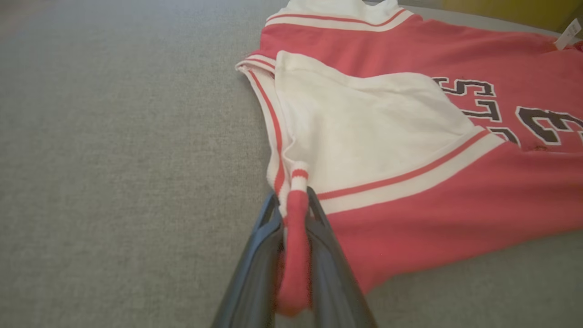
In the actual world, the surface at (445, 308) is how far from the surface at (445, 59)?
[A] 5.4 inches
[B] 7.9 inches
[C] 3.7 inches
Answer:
B
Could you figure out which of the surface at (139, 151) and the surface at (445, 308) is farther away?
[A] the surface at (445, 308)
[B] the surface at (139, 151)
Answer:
B
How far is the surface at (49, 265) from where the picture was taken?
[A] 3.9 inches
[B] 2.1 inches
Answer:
A
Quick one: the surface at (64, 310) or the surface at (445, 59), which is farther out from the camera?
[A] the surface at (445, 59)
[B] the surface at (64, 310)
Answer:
A
